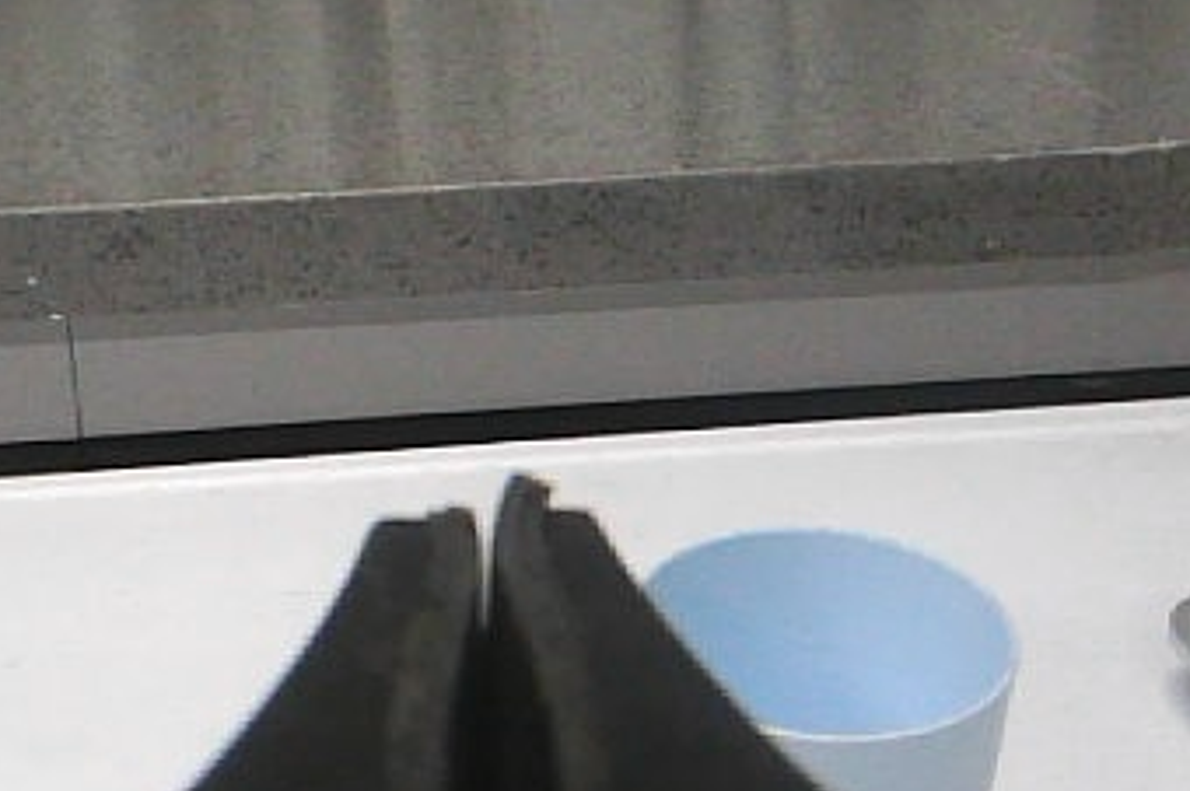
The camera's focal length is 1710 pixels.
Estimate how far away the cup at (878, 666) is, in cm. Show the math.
Real size: about 7.2 cm
Endpoints: (737, 535), (991, 771)
Apparent size = sqrt((991 - 737)^2 + (771 - 535)^2) = 347 px
Depth = focal length * real size / apparent size = 1710 * 7.2 / 347 = 35.5 cm
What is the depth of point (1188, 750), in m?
0.431
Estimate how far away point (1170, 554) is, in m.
0.517
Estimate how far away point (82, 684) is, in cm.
47.3
